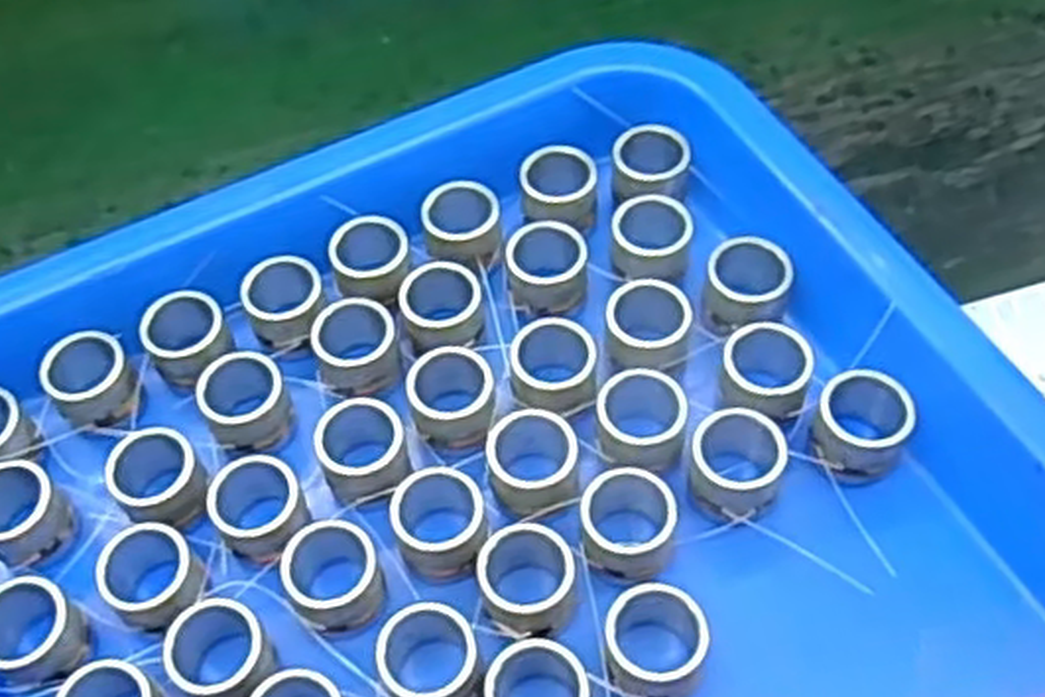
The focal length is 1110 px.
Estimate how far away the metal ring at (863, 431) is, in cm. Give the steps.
Edge pixels: (863, 369), (863, 480)
Physical size ≈ 3.1 cm
Apparent size = 480 - 369 = 111 px
Distance from the camera = focal length × physical size / apparent size = 1110 × 3.1 / 111 = 31.0 cm
